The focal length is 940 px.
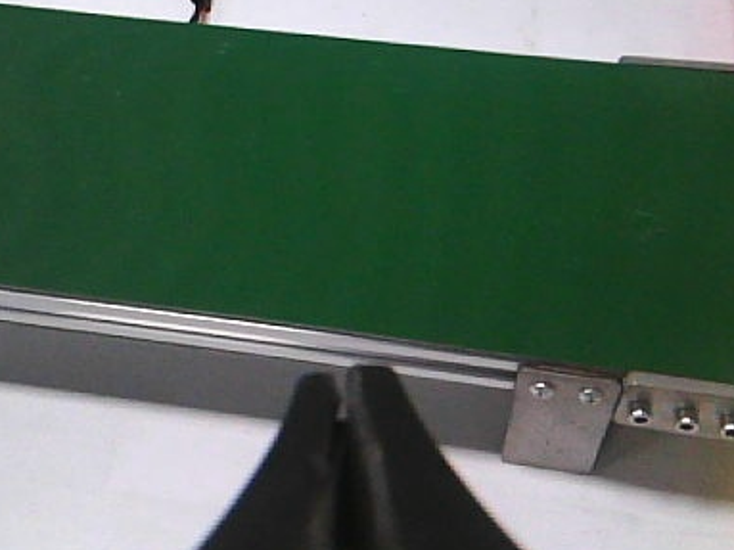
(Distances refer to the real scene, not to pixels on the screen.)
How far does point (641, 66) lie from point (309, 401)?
328mm

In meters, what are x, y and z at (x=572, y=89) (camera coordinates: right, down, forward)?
(0.084, -0.076, 0.386)

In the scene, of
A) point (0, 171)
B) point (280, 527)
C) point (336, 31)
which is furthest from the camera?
point (336, 31)

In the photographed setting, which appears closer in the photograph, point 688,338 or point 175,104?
point 688,338

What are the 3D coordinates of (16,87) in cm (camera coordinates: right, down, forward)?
(-14.8, -7.9, 39.0)

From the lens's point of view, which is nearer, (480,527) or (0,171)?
(480,527)

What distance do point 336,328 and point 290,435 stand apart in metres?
0.23

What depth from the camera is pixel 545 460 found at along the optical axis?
0.36m

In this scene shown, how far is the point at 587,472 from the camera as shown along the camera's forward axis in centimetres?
36.4

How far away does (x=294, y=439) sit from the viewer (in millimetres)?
95

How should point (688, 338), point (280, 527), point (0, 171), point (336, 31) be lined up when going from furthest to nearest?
point (336, 31) > point (0, 171) > point (688, 338) > point (280, 527)

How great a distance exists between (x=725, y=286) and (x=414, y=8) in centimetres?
26.1

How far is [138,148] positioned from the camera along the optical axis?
0.37 m

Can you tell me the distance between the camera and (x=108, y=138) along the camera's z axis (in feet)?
1.22

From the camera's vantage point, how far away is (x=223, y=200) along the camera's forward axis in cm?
35.4

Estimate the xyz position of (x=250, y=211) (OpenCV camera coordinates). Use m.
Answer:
(-0.044, -0.024, 0.351)

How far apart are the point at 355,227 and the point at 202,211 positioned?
58 millimetres

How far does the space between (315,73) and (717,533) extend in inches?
9.16

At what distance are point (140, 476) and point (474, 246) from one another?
15.5 cm

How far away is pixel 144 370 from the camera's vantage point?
14.37 inches

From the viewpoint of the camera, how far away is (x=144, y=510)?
361 millimetres

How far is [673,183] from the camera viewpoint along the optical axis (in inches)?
14.06

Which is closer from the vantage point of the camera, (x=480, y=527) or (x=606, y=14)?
(x=480, y=527)
